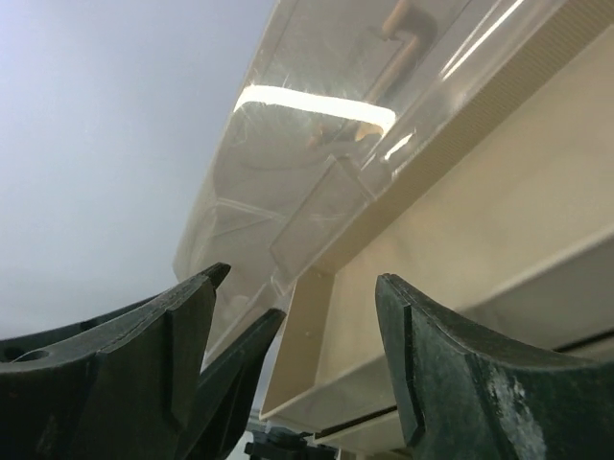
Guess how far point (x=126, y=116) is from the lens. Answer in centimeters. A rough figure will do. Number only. 56
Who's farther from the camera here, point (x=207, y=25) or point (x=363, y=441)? point (x=207, y=25)
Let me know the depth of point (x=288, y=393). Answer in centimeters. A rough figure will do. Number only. 31
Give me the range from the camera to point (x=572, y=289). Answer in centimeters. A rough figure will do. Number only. 13
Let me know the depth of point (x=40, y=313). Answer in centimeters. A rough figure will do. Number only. 77
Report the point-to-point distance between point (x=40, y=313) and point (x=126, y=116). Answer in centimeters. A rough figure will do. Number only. 48
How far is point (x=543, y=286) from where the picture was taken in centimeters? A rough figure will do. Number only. 13
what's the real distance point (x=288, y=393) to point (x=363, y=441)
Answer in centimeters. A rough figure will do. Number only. 7
